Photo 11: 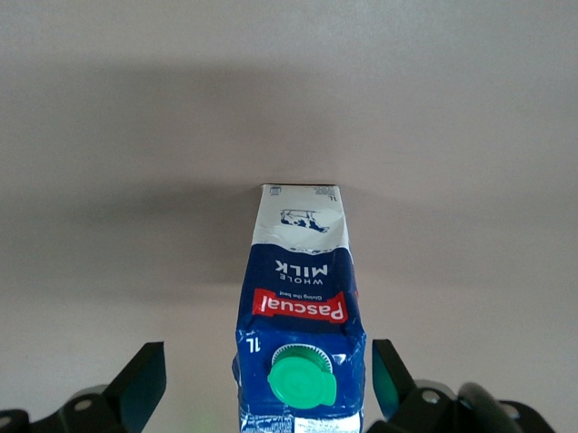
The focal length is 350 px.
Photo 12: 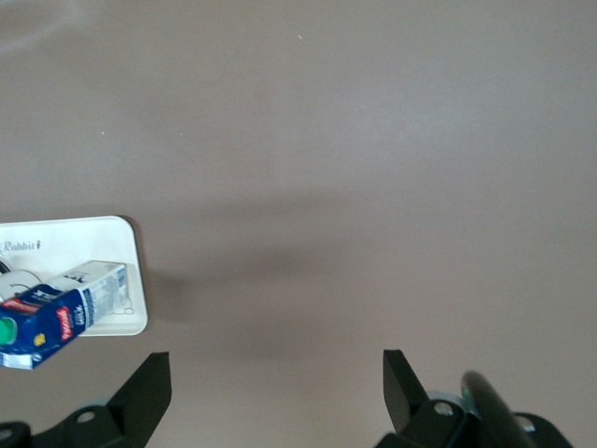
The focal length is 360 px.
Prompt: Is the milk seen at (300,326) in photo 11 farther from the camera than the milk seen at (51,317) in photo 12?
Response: no

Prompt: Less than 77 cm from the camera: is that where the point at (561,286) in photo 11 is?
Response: yes

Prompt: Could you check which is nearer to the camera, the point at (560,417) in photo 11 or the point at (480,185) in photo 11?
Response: the point at (480,185) in photo 11

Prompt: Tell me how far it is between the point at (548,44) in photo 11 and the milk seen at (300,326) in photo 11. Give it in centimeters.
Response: ~31.2 cm

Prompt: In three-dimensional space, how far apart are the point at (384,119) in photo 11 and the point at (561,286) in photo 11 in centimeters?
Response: ~29.5 cm

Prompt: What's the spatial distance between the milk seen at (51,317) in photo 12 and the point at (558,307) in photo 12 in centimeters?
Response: ~74.1 cm

